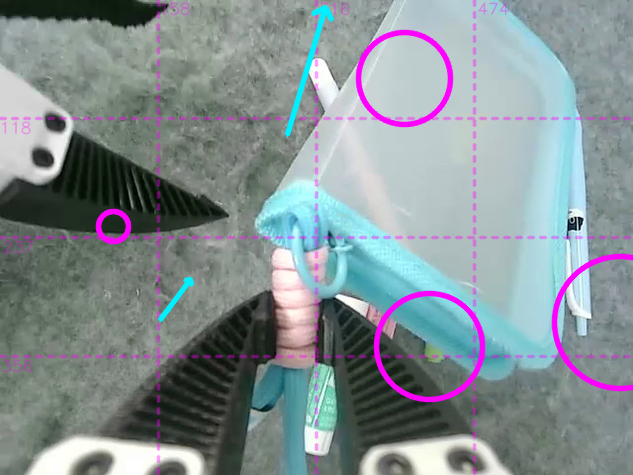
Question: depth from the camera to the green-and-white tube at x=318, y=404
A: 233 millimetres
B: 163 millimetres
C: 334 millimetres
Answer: A

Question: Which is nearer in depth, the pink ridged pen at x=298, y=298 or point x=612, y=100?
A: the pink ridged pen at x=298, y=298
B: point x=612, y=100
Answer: A

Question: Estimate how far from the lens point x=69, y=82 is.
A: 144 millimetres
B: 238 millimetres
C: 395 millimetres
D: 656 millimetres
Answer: B

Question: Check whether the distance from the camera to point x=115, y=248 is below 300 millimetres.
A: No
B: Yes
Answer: B

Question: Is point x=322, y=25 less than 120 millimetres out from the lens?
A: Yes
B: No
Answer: B

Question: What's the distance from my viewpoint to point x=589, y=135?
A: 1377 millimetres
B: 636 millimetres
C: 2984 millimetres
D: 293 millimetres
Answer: D

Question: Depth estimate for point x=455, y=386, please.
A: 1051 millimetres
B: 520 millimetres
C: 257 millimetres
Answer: C

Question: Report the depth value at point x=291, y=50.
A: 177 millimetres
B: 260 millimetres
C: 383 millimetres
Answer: B

